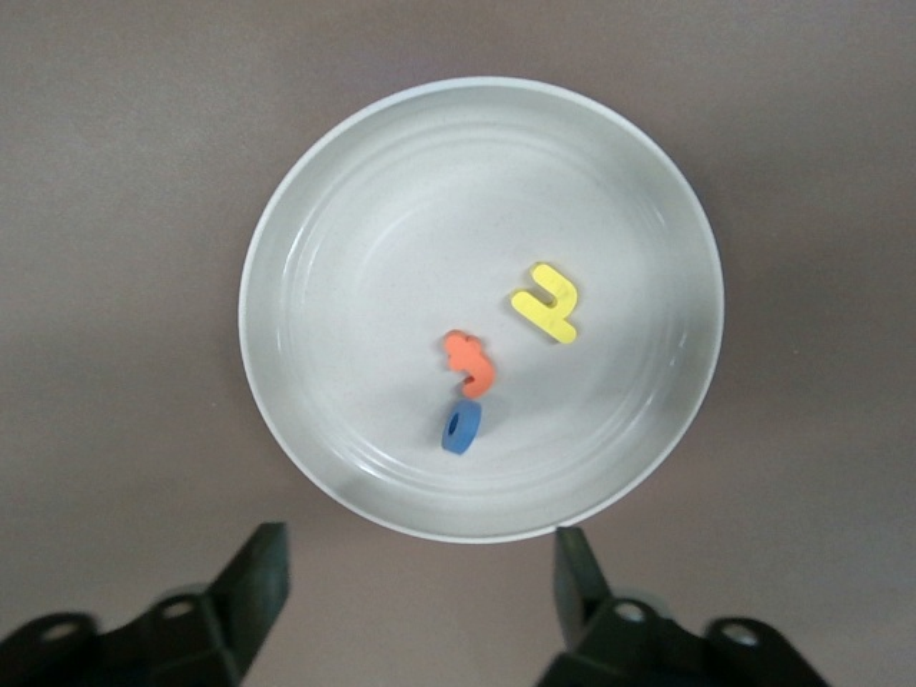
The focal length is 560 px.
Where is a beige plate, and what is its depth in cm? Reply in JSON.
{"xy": [359, 231], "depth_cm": 23.0}
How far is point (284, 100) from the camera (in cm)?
21.9
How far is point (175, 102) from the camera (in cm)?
21.8
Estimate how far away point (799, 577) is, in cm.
29.9
